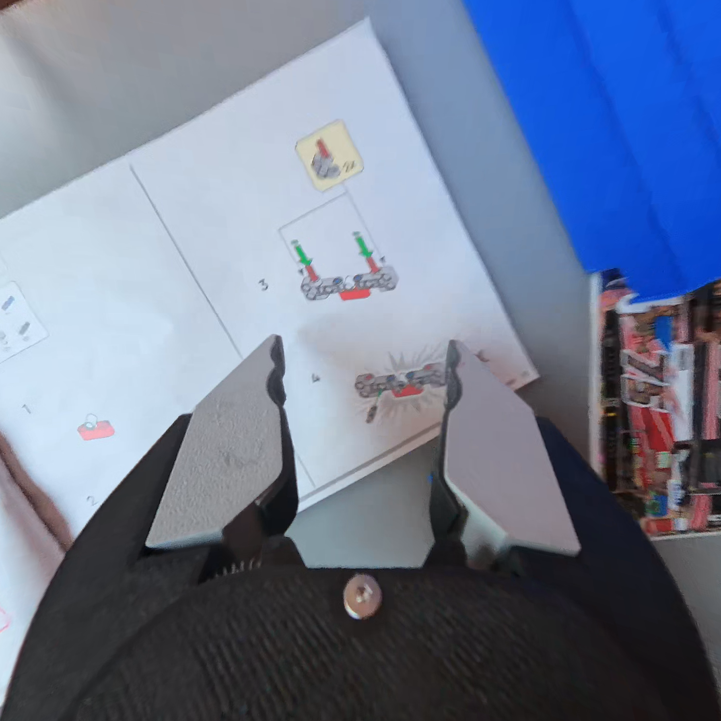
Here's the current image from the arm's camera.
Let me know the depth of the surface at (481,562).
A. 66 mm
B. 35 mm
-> A
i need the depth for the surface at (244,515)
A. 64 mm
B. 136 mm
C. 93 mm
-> A
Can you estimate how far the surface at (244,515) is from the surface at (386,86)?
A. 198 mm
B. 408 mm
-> A
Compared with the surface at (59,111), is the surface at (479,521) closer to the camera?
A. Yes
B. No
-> A
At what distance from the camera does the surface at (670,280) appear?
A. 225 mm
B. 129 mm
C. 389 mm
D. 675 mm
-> B
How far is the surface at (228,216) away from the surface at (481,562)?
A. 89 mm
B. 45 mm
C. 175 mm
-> C
